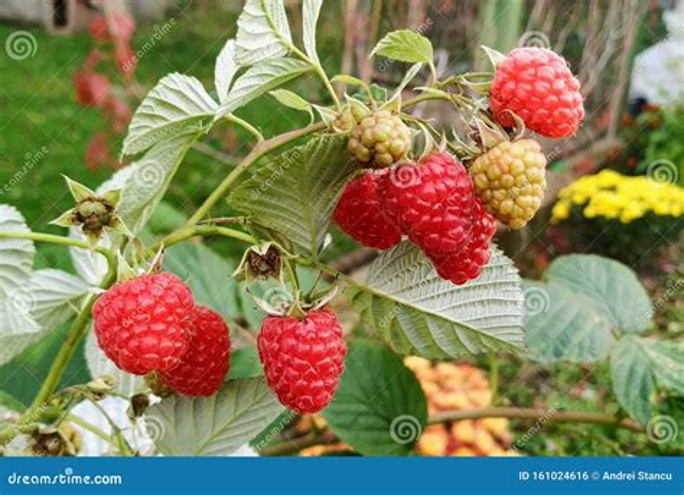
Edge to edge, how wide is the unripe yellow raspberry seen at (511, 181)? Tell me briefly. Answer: That'd be about 17 millimetres.
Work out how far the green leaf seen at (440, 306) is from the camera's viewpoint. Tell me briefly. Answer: That's 399 millimetres.
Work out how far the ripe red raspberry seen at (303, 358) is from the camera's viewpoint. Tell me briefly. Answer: Its depth is about 369 millimetres.
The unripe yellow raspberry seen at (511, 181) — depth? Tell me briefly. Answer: That's 344 millimetres.
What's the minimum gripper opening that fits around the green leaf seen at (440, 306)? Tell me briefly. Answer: Something like 24 millimetres.
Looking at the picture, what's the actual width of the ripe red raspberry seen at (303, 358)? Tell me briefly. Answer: 20 millimetres
